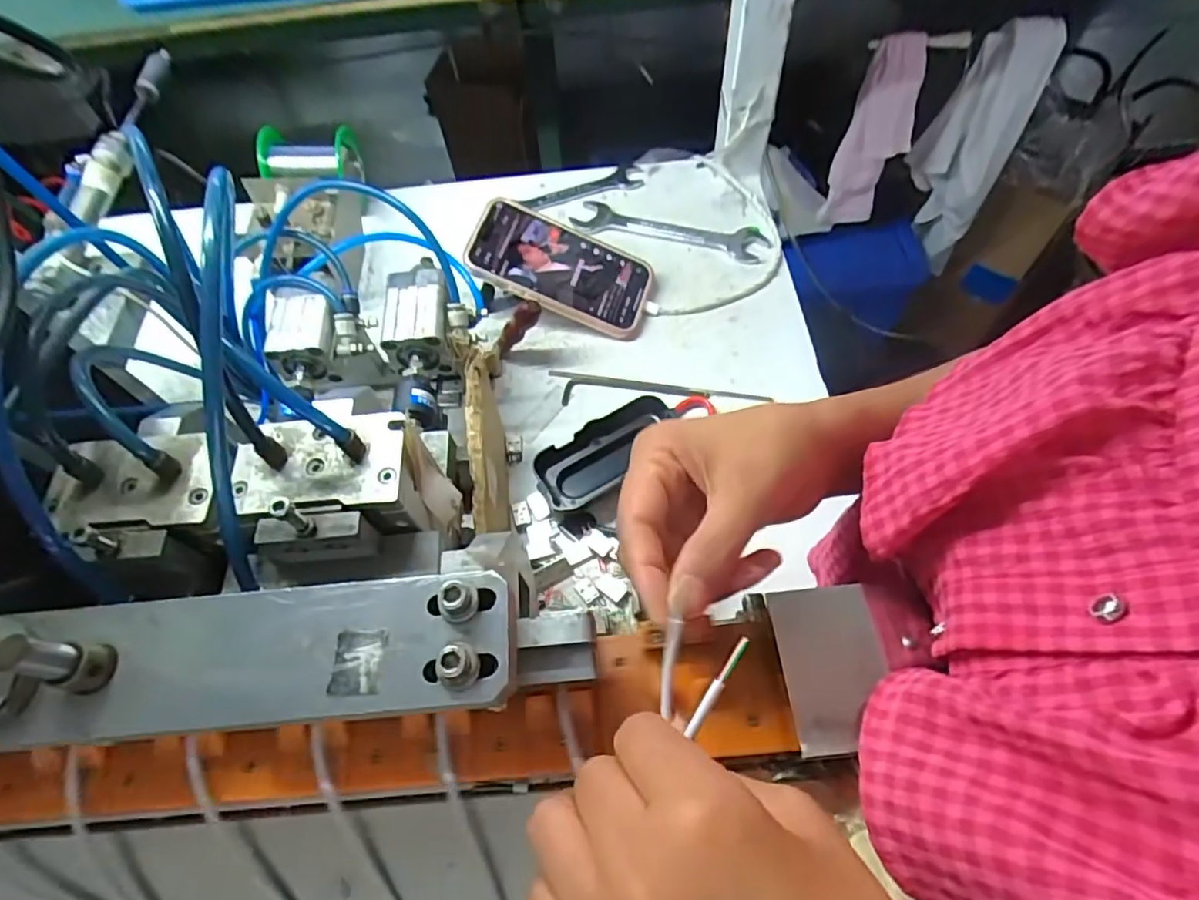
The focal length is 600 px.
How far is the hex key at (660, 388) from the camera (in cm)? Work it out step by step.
Edge pixels: (548, 375), (771, 401)
True size across the line of sight ≈ 17.7 cm
Size in pixels = √((771 − 548)² + (401 − 375)²) = 225 px
Distance from the camera = focal length × true size ÷ size in pixels = 600 × 17.7 ÷ 225 = 47.2 cm
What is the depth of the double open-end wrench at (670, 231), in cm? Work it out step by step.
Edge pixels: (588, 218), (769, 248)
True size across the line of sight ≈ 17.1 cm
Size in pixels = √((769 − 588)² + (248 − 218)²) = 183 px
Distance from the camera = focal length × true size ÷ size in pixels = 600 × 17.1 ÷ 183 = 56.1 cm
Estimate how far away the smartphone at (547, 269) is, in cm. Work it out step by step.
Edge pixels: (474, 229), (644, 307)
True size across the line of sight ≈ 15.7 cm
Size in pixels = √((644 − 474)² + (307 − 229)²) = 187 px
Distance from the camera = focal length × true size ÷ size in pixels = 600 × 15.7 ÷ 187 = 50.4 cm
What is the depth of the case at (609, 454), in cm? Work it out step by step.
Edge pixels: (540, 491), (673, 411)
True size across the line of sight ≈ 11.3 cm
Size in pixels = √((673 − 540)² + (491 − 411)²) = 155 px
Distance from the camera = focal length × true size ÷ size in pixels = 600 × 11.3 ÷ 155 = 43.7 cm
